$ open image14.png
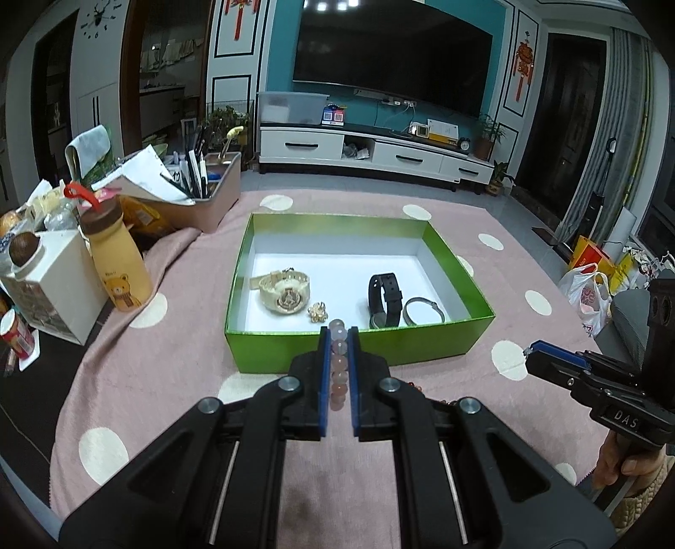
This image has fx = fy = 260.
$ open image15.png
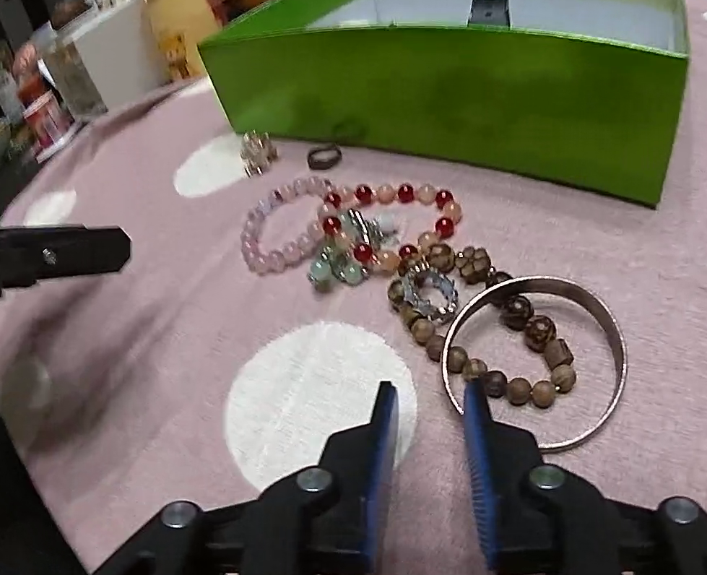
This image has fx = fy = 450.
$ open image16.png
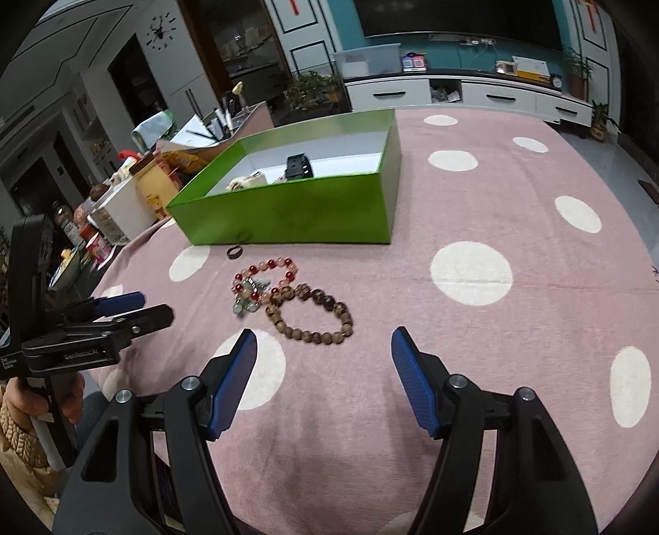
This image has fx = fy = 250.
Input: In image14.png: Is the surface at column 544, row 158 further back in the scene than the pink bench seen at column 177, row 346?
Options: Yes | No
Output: Yes
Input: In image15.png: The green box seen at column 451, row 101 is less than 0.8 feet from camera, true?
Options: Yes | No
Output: Yes
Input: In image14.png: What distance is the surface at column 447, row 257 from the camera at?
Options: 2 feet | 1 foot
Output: 1 foot
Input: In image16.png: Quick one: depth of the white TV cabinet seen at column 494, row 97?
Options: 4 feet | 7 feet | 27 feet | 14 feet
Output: 4 feet
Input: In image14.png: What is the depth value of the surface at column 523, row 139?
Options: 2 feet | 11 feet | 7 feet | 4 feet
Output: 7 feet
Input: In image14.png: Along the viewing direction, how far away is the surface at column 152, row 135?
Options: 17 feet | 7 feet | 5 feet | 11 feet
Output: 7 feet
